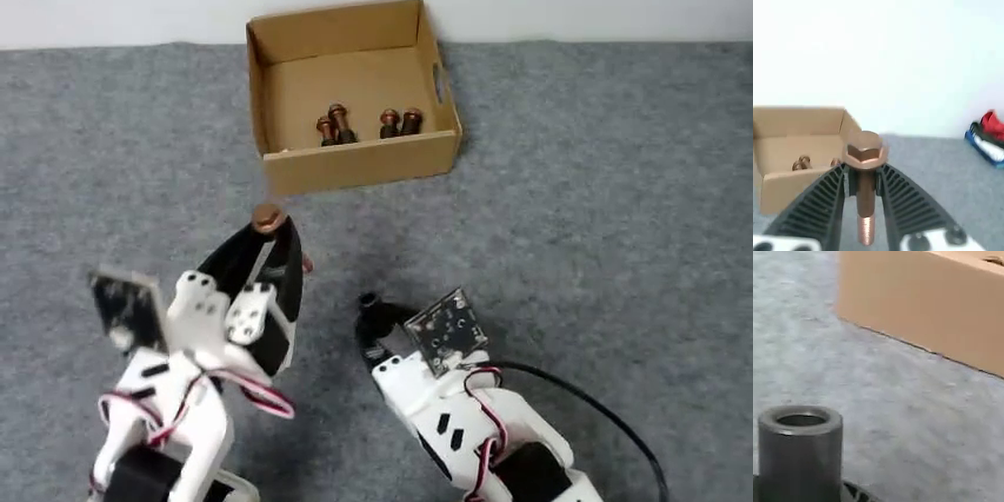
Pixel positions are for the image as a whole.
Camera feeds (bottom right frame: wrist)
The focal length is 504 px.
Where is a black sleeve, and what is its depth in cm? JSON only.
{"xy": [800, 490], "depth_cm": 11.9}
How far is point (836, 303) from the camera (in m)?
0.33
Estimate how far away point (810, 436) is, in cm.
11.6
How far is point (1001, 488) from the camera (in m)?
0.26
